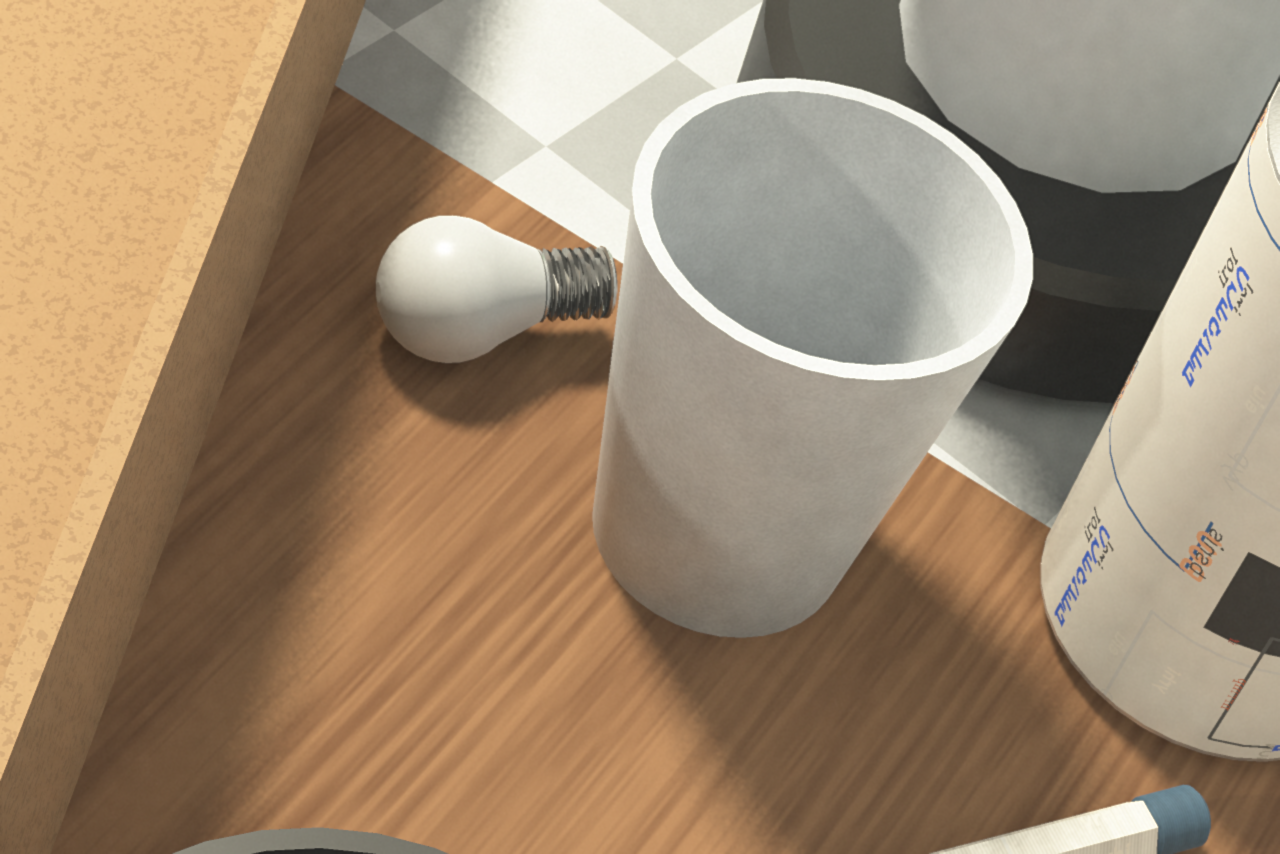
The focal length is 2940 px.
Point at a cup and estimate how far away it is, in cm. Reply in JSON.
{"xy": [812, 268], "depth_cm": 51.8}
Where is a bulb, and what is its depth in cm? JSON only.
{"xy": [483, 287], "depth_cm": 53.0}
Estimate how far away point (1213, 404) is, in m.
0.474
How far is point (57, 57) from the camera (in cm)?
57.4
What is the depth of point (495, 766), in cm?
49.2
